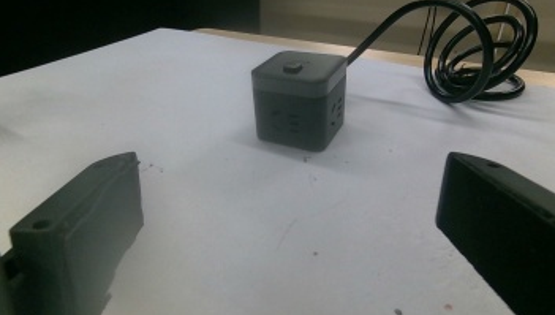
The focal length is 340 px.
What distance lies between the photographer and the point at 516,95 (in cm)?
31.7

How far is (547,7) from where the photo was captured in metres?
1.136

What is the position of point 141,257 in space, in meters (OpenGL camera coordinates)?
(-0.075, -0.055, -0.187)

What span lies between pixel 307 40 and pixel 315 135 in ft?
4.875

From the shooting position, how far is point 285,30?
5.492 feet

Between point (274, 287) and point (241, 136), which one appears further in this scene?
point (241, 136)

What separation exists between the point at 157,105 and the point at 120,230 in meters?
0.293

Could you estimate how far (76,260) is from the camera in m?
0.062

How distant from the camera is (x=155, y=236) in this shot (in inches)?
7.81

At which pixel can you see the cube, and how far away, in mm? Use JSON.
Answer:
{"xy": [299, 98], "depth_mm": 241}

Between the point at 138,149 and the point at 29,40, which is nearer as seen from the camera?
the point at 138,149

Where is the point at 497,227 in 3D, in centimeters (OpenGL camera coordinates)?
(4.1, -1.3, -6.7)

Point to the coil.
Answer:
(479, 46)

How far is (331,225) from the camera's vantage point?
0.657ft

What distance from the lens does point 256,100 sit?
260 mm

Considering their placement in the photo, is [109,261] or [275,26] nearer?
[109,261]

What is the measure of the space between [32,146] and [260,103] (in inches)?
8.28

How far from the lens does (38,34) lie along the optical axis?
703 mm

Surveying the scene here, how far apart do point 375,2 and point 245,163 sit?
1372 mm
